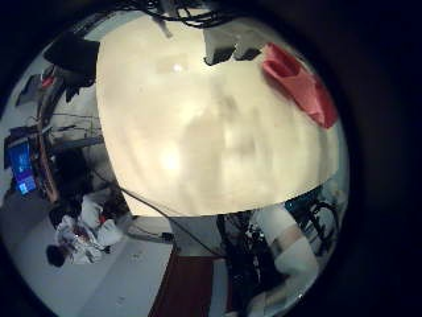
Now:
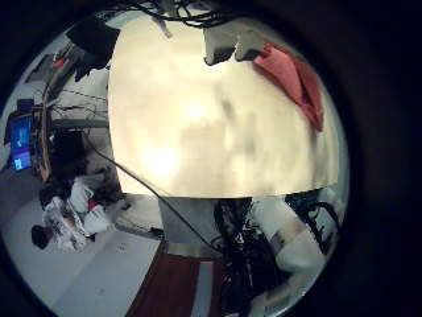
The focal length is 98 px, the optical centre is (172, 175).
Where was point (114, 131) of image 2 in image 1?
[113, 163]
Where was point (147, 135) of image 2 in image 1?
[145, 166]
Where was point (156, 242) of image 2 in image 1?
[168, 246]
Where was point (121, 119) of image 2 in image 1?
[118, 152]
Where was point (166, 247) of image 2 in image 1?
[179, 251]
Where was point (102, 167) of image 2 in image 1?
[107, 180]
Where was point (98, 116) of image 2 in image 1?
[95, 134]
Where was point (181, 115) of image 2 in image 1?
[174, 145]
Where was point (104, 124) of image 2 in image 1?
[102, 140]
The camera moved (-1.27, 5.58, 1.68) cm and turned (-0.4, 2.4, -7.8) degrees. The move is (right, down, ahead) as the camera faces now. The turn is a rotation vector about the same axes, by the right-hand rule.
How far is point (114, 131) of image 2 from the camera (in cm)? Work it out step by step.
Match in image 1: (113, 163)
Lens distortion: too large to triangulate
Depth by eye ≈ 21.5 cm
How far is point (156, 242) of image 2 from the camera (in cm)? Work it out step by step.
Match in image 1: (168, 246)
Lens distortion: too large to triangulate
Depth by eye ≈ 131.3 cm
